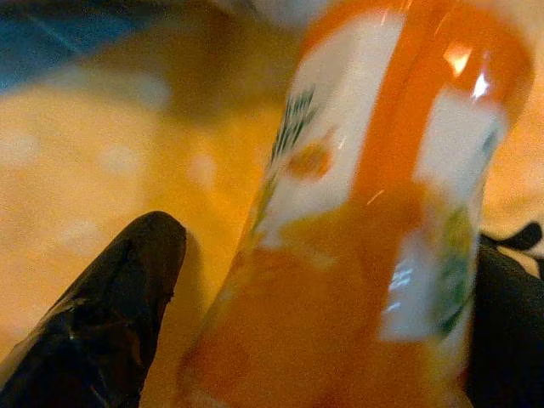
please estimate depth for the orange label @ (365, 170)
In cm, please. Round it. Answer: 7
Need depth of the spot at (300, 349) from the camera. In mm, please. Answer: 65
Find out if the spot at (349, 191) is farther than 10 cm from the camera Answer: no
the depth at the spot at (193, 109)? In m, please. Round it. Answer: 0.12
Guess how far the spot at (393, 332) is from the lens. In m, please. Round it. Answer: 0.06
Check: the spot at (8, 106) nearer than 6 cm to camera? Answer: no
